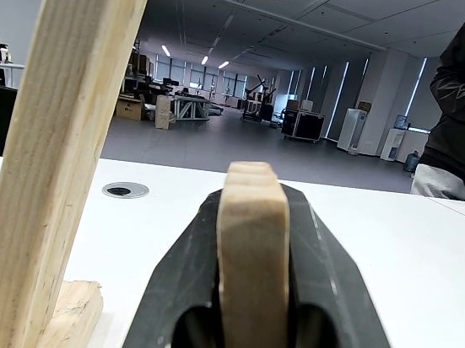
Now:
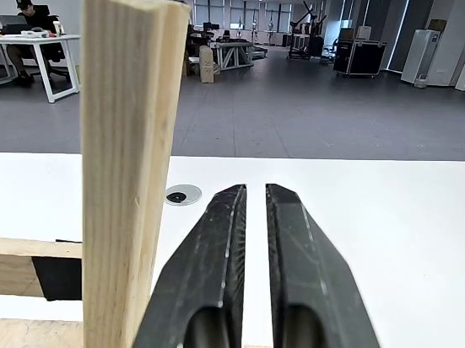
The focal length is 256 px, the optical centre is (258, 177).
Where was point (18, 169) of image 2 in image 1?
out of view
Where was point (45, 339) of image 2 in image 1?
out of view
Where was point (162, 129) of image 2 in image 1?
moved
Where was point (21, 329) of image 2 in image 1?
out of view
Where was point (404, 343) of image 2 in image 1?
hidden
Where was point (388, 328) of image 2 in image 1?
hidden
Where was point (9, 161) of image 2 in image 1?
out of view
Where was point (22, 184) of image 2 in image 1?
out of view
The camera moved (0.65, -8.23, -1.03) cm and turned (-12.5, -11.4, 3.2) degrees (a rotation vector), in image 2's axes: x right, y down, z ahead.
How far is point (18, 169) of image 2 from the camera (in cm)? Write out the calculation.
In image 1: out of view, so can't triangulate
Estimated depth ≈ 41.6 cm
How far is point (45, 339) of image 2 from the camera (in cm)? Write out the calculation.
In image 1: out of view, so can't triangulate
Estimated depth ≈ 18.4 cm
